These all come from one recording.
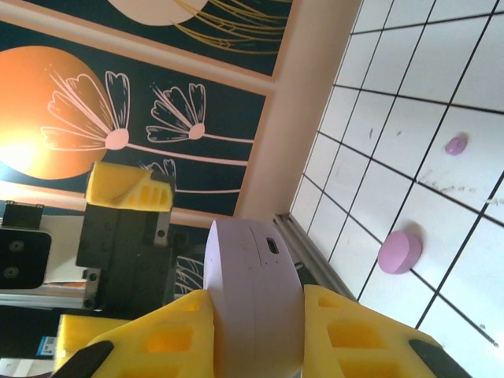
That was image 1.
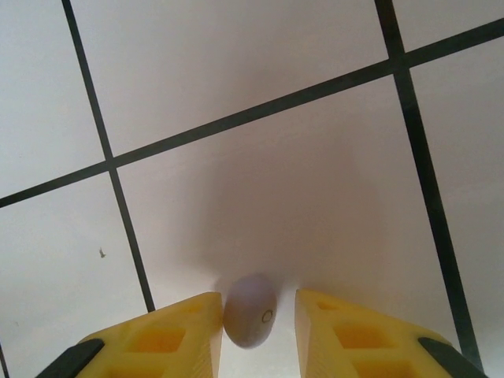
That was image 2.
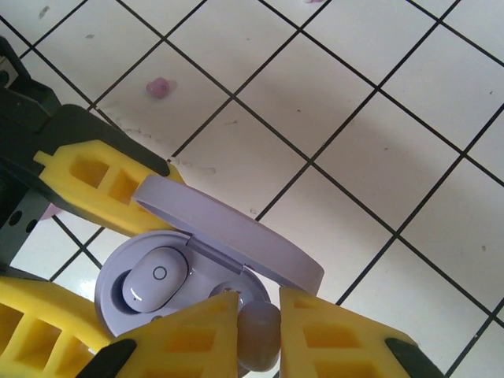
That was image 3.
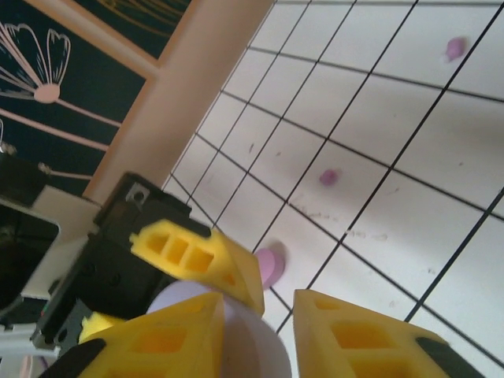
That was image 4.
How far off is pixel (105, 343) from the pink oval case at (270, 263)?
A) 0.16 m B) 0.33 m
B
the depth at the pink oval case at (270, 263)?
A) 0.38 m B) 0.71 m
A
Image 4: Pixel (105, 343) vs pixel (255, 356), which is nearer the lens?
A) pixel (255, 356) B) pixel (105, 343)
B
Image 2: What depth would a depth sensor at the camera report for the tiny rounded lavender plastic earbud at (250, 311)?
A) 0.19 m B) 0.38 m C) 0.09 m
C
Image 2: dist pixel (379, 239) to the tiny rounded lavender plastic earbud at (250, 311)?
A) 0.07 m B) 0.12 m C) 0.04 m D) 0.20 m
C
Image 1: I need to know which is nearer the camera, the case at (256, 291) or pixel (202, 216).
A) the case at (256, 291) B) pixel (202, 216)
A
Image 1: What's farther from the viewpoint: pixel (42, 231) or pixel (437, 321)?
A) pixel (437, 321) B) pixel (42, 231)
A
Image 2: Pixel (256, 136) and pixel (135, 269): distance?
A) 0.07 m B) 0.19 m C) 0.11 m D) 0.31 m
A
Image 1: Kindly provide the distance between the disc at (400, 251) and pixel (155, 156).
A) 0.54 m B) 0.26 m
A
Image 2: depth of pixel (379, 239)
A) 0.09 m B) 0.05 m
A
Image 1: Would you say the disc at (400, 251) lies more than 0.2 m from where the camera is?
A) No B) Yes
B
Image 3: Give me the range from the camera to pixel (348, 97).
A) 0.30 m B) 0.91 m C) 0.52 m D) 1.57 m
A
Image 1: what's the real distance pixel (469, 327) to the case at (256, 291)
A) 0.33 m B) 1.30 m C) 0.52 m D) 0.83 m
A
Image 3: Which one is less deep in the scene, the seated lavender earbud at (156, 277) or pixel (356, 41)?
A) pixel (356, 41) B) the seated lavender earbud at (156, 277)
B
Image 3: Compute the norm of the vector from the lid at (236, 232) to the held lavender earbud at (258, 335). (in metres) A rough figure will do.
0.03 m
